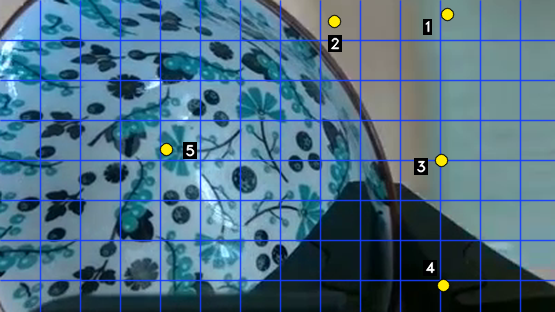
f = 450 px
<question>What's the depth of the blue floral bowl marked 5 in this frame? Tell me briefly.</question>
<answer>157 millimetres from the camera.</answer>
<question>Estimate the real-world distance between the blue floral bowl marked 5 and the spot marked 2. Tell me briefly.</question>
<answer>They're about 180 millimetres apart.</answer>
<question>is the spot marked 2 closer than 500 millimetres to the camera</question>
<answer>yes</answer>
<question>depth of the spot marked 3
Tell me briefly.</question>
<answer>It's about 304 millimetres away.</answer>
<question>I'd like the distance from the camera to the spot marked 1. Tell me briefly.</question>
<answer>It's about 301 millimetres away.</answer>
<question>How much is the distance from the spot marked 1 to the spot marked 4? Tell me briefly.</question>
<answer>Approximately 285 millimetres.</answer>
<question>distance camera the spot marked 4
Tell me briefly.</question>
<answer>Maybe 61 millimetres.</answer>
